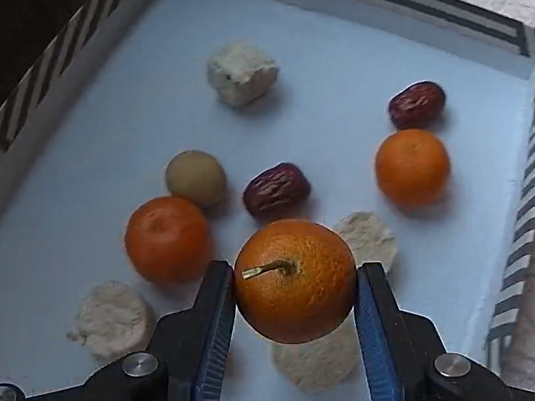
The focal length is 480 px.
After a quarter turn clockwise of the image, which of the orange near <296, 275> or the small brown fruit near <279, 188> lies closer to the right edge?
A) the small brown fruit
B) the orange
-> A)
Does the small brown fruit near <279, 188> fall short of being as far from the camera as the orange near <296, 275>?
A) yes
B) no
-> B)
